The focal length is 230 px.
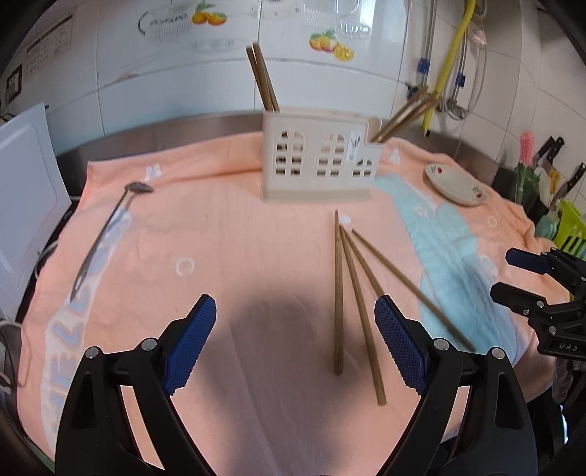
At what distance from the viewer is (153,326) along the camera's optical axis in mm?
178

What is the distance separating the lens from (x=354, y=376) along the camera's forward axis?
0.167 meters

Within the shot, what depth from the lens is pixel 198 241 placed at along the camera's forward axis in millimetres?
272

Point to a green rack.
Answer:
(564, 205)

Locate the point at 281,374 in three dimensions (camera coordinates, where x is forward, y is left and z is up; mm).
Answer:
(166, 12, -117)

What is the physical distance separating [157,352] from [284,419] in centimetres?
13.3

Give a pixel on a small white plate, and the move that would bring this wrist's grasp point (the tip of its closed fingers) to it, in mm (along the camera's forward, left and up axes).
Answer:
(456, 185), offset (354, -436, 173)

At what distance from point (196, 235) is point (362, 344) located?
9.38 inches

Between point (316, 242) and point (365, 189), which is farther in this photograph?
point (365, 189)

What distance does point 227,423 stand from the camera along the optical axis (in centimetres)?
12.6

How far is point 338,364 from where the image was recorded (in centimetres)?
17.5

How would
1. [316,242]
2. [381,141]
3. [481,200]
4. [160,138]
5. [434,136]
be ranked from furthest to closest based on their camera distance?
[434,136], [481,200], [160,138], [381,141], [316,242]

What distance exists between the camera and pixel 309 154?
0.999 feet

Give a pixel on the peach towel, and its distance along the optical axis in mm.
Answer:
[220, 249], 266 mm

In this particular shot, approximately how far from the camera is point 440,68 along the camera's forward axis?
37.2cm

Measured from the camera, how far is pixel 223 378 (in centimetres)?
15.6

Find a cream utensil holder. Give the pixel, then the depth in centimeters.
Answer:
[317,161], 31.4 centimeters

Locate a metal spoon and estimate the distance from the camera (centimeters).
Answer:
[140, 187], 31.0 centimeters

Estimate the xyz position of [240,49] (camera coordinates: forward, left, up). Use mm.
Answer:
(296, 100, 340)

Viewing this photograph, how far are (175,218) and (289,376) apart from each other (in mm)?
263

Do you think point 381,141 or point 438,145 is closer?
point 381,141

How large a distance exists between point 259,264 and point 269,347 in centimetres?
10.0
